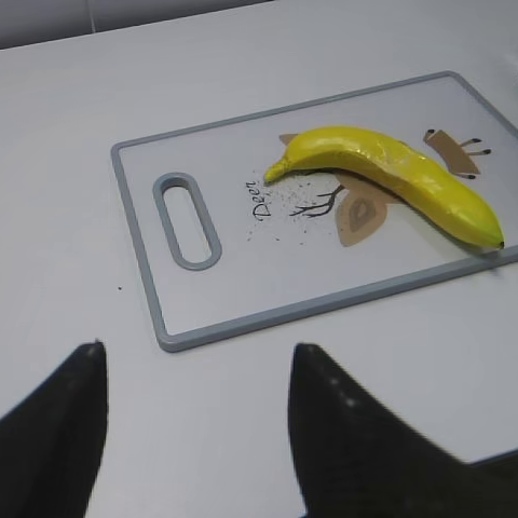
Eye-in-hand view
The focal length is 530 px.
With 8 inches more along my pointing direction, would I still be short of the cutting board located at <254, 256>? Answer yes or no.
Yes.
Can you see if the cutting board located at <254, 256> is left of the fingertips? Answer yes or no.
No.
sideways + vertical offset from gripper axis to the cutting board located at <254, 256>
Right by 1.9 inches, down by 3.3 inches.
